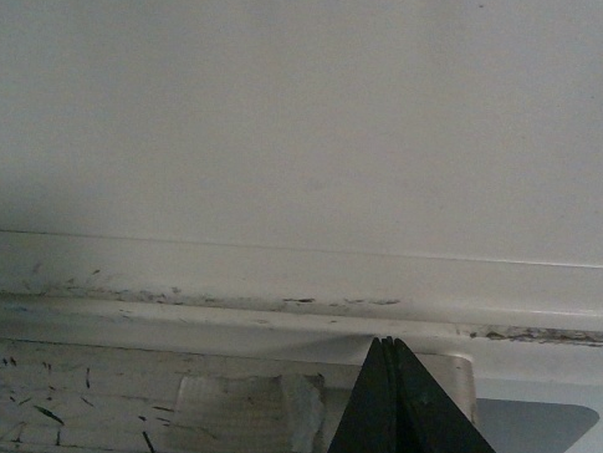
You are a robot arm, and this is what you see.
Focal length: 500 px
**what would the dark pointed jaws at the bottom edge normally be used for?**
they're used for gripping and picking things up.

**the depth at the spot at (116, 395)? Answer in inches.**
4.1 inches

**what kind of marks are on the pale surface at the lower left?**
small dark scuffs and scratches

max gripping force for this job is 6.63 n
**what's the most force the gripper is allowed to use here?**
the gripper can use up to 6.63 n.

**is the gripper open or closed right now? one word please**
closed

